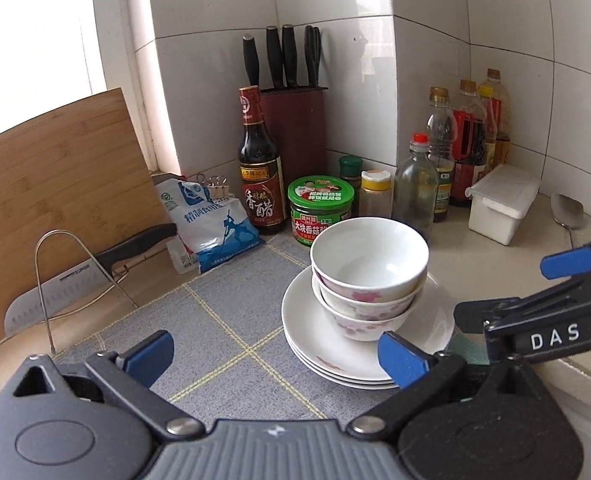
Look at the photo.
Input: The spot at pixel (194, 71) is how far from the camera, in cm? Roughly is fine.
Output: Its depth is about 45 cm.
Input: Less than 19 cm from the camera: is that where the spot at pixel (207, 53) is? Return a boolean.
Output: false
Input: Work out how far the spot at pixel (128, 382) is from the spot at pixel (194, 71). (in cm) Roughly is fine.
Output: 51 cm or so.
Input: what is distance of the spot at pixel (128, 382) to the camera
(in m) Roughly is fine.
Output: The camera is 0.07 m from the spot at pixel (128, 382).
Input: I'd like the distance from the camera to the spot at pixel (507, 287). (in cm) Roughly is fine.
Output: It's roughly 37 cm from the lens.
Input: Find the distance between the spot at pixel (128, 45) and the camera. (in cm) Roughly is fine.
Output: Close to 42 cm.
